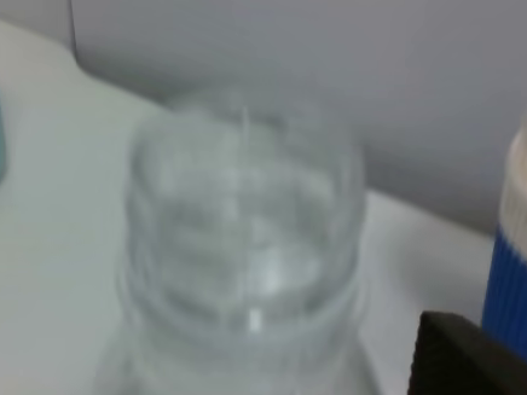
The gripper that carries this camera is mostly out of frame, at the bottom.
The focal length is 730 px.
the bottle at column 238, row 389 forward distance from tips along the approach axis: 13 centimetres
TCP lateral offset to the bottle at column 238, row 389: 2 centimetres right
